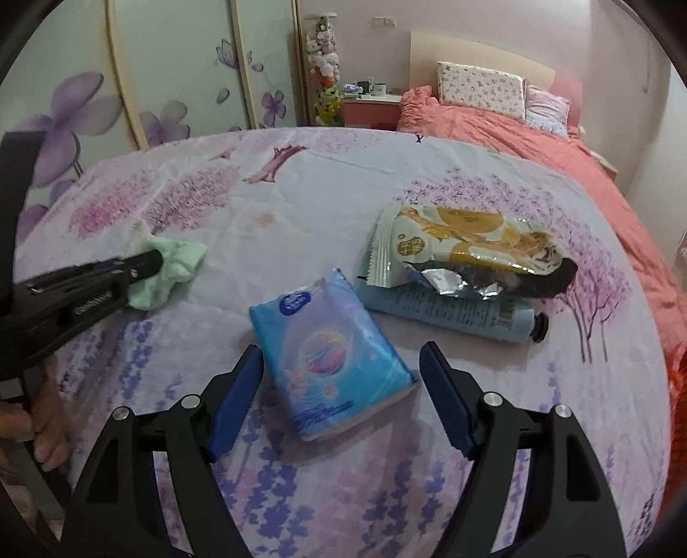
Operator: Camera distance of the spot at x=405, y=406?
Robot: About 10.9cm from the camera.
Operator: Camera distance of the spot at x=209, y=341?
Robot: About 13.3cm from the camera.
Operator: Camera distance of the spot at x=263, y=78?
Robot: About 124.3cm from the camera.
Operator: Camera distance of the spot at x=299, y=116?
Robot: About 187.1cm from the camera.
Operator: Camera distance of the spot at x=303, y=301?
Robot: About 12.1cm from the camera.
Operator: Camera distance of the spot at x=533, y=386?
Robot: About 10.6cm from the camera.
